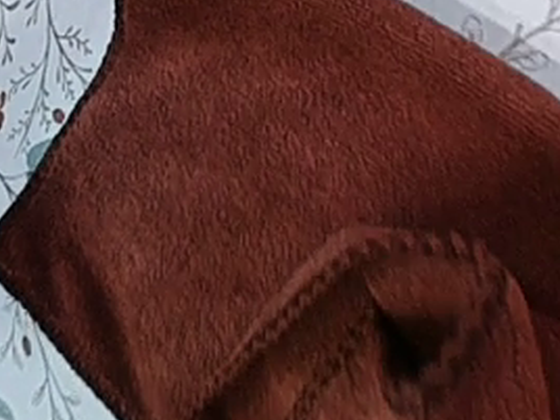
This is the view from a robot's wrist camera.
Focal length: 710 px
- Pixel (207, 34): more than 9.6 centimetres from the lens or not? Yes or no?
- Yes
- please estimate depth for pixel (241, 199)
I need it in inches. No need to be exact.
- 8 inches
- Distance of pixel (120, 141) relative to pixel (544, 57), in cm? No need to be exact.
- 13 centimetres
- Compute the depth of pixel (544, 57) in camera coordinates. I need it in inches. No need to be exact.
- 6 inches
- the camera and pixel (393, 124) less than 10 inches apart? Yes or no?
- Yes
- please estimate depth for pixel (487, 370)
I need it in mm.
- 95 millimetres
